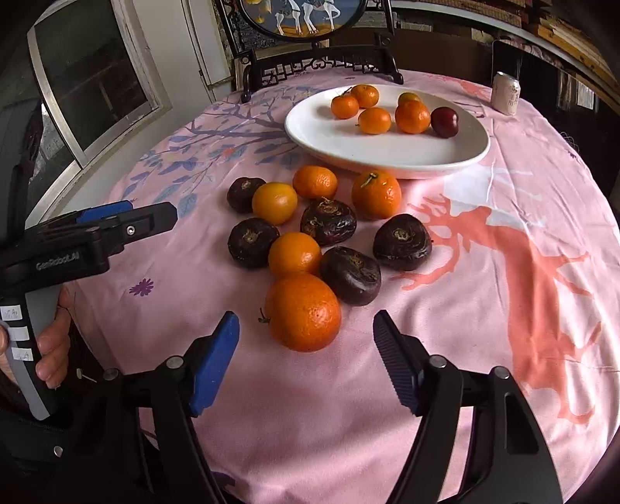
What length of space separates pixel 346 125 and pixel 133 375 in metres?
0.330

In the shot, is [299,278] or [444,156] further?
[444,156]

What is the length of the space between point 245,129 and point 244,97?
0.205 m

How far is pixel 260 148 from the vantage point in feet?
0.952

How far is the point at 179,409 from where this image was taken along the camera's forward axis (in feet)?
0.165

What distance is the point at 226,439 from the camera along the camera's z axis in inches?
4.08

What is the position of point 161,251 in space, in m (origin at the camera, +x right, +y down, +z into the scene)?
(-0.146, -0.002, 0.209)

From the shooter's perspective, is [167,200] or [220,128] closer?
[167,200]

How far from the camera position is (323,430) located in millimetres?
102

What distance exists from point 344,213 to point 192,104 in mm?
1479

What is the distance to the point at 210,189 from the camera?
0.255 metres

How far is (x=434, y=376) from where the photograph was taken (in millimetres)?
64

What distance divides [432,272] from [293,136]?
0.184m

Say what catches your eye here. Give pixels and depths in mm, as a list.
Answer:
- big orange (303, 311): 111 mm
- white plate (333, 144): 257 mm

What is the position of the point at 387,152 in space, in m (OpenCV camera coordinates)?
(0.088, -0.109, 0.233)

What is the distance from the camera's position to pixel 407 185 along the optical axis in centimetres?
20.2

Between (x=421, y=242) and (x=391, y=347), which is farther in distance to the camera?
(x=421, y=242)

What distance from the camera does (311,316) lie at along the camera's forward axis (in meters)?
0.110
